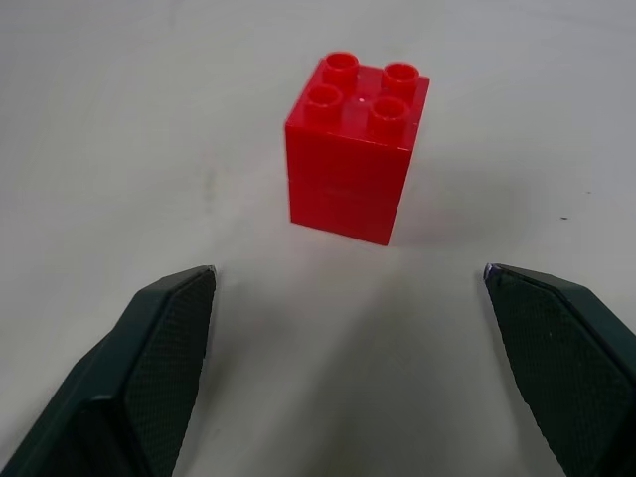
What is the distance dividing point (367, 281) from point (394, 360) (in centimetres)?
2.2

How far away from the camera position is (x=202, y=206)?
0.12 meters

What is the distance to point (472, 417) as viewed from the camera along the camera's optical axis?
85 mm

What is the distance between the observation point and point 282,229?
11.5 cm

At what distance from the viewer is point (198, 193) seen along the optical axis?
124 millimetres

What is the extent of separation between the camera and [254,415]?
0.09m

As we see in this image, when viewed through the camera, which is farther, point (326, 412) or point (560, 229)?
point (560, 229)

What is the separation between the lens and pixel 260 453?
80 mm

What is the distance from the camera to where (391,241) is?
112 millimetres

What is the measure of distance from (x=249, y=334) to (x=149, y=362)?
0.118 ft

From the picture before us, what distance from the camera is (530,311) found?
0.261 feet

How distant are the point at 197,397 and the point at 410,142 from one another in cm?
7.4

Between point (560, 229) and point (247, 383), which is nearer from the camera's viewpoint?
point (247, 383)

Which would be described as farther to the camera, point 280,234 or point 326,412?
point 280,234

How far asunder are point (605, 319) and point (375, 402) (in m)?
0.05

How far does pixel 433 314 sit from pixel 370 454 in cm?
3.7

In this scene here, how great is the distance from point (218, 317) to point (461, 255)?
0.222ft

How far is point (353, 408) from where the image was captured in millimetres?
86

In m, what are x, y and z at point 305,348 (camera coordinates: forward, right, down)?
(0.094, -0.002, 0.027)

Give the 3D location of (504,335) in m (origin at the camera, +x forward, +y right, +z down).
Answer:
(0.091, 0.044, 0.023)

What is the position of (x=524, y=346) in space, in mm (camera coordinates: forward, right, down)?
(81, 44, 23)
